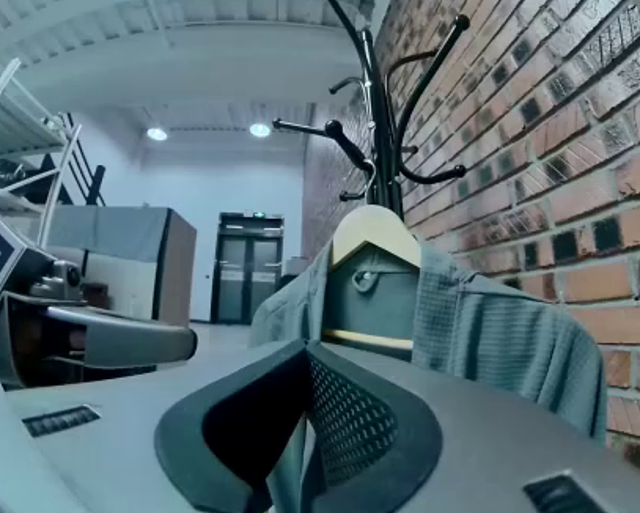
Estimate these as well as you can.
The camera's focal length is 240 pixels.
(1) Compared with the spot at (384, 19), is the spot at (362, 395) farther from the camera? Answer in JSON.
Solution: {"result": false}
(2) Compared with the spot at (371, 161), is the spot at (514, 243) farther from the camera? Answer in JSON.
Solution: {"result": true}
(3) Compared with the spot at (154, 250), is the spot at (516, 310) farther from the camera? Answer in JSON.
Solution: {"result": false}
